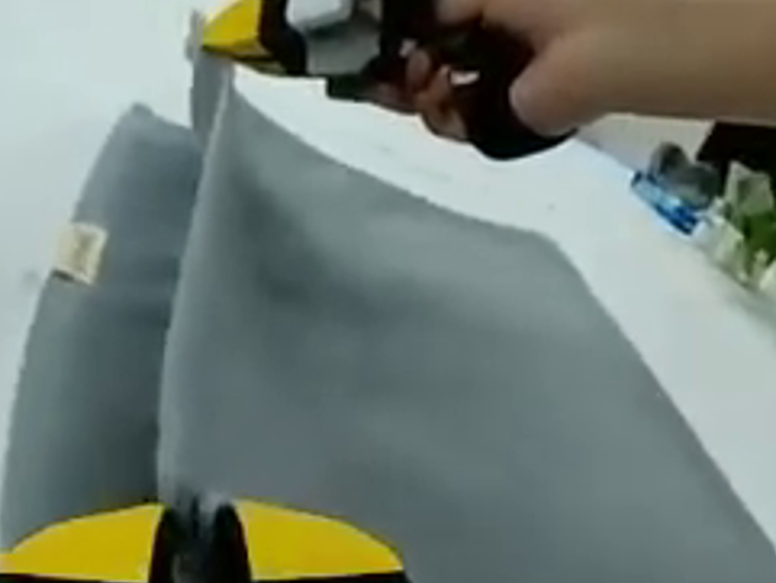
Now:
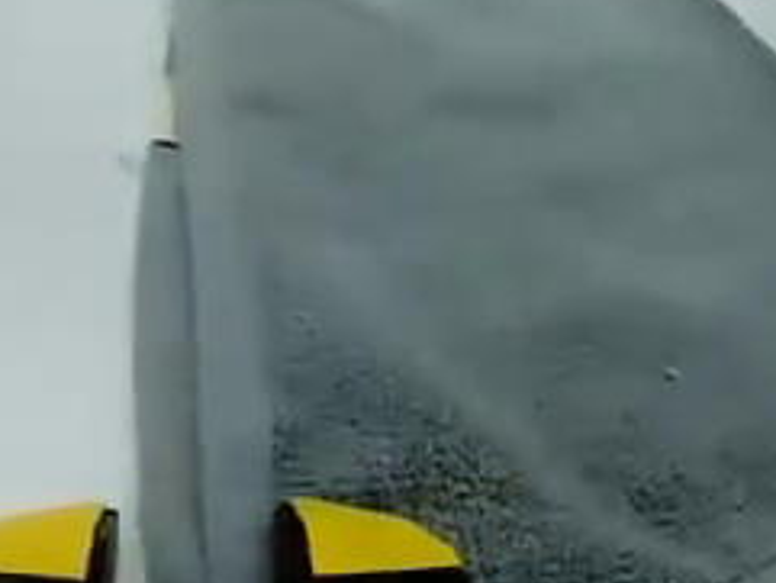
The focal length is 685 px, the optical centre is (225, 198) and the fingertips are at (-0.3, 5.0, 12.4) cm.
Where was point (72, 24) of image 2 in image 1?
[12, 155]
